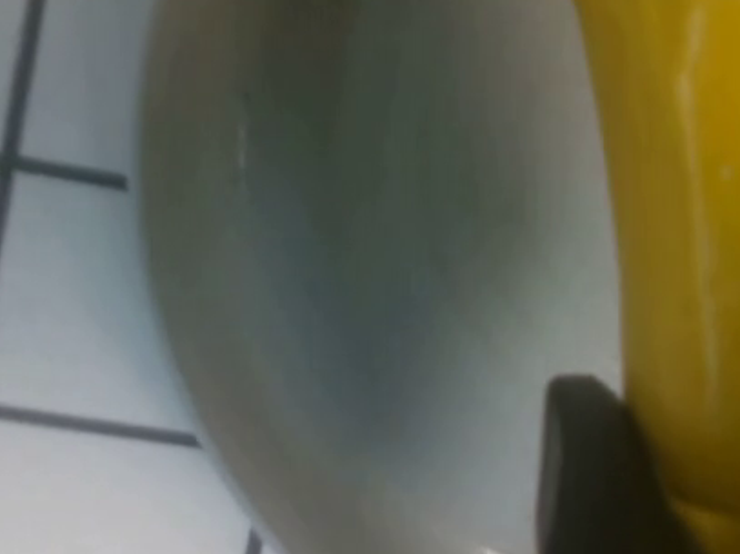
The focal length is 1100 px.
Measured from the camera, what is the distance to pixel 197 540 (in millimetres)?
183

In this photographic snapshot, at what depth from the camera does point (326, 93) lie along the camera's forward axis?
0.171 meters

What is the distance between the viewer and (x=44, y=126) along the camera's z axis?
17.1 cm

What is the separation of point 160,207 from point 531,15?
0.065 metres

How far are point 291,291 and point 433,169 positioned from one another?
3.0 centimetres

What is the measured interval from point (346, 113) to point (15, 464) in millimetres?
77

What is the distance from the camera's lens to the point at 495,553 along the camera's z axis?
7.26 inches

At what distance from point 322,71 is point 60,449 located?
0.242 feet

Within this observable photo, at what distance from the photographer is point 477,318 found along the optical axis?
0.586ft

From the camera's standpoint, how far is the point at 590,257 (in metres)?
0.178

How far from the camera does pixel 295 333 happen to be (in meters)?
0.175

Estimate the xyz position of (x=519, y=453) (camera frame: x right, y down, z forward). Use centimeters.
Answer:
(2.5, 2.9, 18.2)

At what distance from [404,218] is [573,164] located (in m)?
0.028

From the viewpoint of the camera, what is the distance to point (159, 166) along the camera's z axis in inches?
6.30

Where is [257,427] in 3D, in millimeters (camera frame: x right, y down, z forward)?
(-17, 23, 170)

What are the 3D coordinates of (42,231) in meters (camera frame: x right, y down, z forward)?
(-0.051, -0.007, 0.174)

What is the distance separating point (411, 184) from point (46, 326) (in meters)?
0.062

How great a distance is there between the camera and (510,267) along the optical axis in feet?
0.583
